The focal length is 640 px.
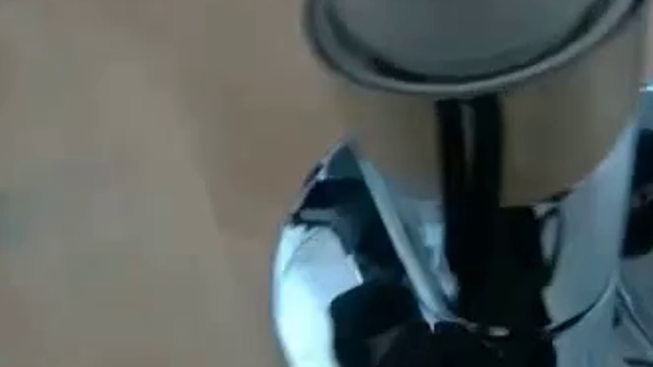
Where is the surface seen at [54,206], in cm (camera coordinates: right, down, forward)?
(-8.0, 0.7, 19.6)

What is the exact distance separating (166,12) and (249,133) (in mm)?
79

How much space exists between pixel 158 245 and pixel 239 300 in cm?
3.2

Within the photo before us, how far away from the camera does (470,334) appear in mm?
97

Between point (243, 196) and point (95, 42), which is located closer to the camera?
point (243, 196)

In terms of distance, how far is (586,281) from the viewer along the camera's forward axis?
0.333ft

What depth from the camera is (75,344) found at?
0.16m

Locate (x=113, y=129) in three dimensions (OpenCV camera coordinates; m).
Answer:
(-0.067, -0.017, 0.210)

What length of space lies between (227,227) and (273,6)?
90 millimetres

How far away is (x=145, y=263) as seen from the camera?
171 millimetres

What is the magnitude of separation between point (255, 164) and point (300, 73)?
0.04m

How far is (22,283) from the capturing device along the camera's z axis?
180 millimetres

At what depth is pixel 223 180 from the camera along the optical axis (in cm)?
18.1

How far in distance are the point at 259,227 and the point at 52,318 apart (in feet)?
0.19

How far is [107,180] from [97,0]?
0.10 metres

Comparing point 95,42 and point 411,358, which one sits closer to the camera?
point 411,358

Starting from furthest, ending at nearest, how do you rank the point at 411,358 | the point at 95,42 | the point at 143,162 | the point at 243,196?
the point at 95,42, the point at 143,162, the point at 243,196, the point at 411,358

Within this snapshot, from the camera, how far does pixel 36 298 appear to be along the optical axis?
175 mm

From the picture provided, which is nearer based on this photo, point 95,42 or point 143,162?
point 143,162

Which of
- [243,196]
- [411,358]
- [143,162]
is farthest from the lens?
[143,162]

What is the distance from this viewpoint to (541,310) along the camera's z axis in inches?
3.99

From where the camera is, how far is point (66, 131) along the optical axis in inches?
8.54

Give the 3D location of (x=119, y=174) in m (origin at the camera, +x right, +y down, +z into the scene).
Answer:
(-0.061, -0.002, 0.196)
